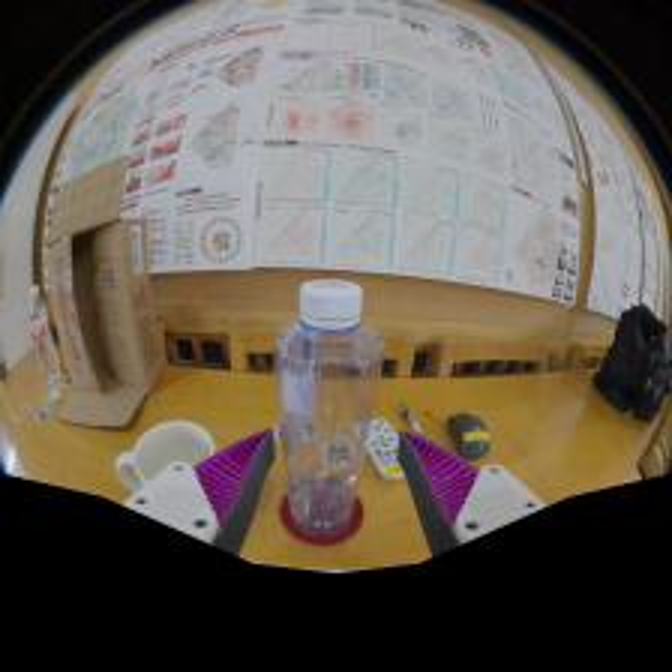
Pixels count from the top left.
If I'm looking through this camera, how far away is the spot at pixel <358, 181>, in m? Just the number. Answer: 0.403
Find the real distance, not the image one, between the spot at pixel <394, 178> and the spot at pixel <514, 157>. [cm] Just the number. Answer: 31.4
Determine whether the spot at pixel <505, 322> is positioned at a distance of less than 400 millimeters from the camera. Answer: No
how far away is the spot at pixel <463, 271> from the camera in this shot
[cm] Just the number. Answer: 47.0
